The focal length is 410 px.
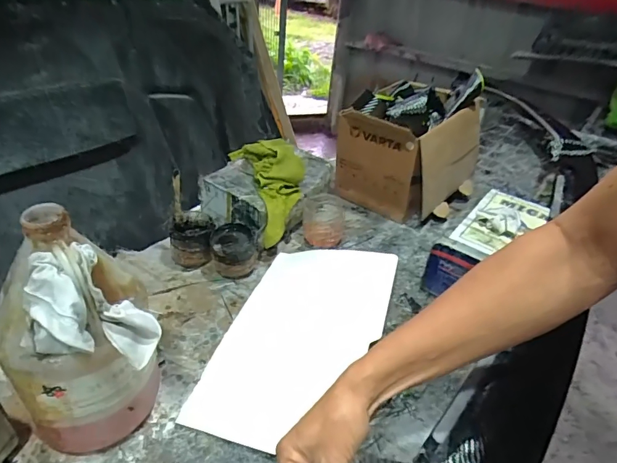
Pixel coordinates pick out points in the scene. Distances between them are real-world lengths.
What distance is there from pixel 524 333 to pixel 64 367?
16.40 inches

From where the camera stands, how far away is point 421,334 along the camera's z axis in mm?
373

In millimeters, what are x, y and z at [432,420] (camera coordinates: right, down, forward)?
(157, 242, 543)

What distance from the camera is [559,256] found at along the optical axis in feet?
1.170

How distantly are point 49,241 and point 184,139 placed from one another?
1.278m

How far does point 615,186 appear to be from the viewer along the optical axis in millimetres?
319

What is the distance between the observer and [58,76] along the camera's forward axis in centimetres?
119.7

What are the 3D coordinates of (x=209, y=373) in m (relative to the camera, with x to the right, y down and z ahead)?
(-0.140, 0.201, 0.572)

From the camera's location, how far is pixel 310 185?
84.5 centimetres

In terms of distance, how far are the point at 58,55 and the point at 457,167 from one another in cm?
117.3

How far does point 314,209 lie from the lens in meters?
0.817

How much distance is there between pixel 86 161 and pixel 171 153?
30.5cm

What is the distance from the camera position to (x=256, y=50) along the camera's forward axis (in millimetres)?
2128

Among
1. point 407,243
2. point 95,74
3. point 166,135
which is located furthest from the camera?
point 166,135

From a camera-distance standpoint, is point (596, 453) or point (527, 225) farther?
point (596, 453)

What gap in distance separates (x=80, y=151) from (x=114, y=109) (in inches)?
7.75

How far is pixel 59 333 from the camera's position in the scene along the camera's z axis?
0.328m

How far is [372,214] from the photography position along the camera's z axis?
0.924 m

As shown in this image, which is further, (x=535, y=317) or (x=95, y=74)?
(x=95, y=74)

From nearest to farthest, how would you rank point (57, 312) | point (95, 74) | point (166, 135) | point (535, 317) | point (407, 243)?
1. point (57, 312)
2. point (535, 317)
3. point (407, 243)
4. point (95, 74)
5. point (166, 135)

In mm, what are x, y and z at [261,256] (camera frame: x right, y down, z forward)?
(-92, 49, 790)

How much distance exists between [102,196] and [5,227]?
0.324 metres

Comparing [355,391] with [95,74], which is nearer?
[355,391]
